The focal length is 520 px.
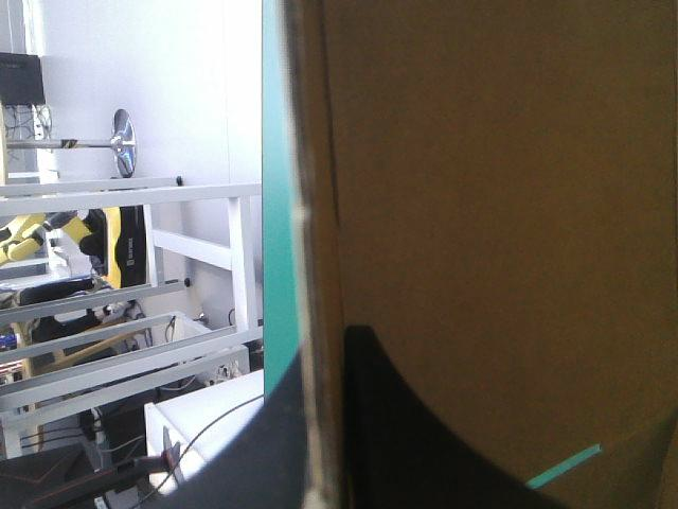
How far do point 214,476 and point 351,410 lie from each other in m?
0.033

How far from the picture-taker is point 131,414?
7.758ft

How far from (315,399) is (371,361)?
0.64 inches

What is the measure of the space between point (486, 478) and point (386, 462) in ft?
0.040

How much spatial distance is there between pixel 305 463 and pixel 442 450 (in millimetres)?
18

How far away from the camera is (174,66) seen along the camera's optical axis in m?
2.300

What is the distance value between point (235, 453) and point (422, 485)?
0.082ft

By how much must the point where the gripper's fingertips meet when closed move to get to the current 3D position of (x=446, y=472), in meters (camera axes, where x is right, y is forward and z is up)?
(0.012, -0.055, 0.002)

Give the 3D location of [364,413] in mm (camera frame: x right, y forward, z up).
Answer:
(5, 81, -29)

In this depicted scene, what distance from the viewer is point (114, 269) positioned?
2591mm

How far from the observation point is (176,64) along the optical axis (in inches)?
89.76

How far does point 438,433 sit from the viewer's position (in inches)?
2.96

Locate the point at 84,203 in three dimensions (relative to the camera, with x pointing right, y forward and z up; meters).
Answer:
(-0.684, 1.443, 0.069)

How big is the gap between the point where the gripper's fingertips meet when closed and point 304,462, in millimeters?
52

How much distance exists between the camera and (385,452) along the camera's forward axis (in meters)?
0.070

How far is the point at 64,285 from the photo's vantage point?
2.831 meters

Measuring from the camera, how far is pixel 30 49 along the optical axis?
370.0cm

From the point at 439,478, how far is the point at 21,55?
429.7 cm

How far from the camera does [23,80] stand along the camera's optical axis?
3611 millimetres

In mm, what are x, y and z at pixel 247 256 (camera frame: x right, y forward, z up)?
(-322, 1931, -102)
